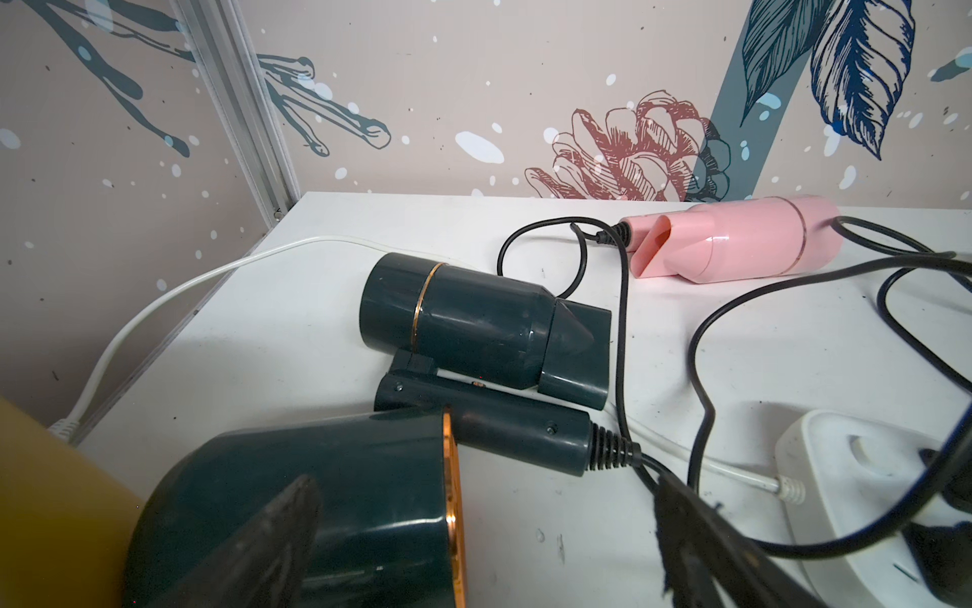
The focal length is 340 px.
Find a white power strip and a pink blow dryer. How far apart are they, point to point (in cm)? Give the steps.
White power strip: pixel (855, 459), depth ~ 17.0 cm
Pink blow dryer: pixel (764, 237), depth ~ 27.6 cm
Gap across the image ~ 12.8 cm
Depth gap = 27.6 - 17.0 = 10.6 cm
Total distance = sqrt(gap across the image**2 + depth gap**2) = sqrt(12.8**2 + 10.6**2) = 16.6 cm
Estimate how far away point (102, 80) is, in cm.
26.9
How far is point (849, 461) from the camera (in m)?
0.169
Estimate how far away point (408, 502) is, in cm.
11.8
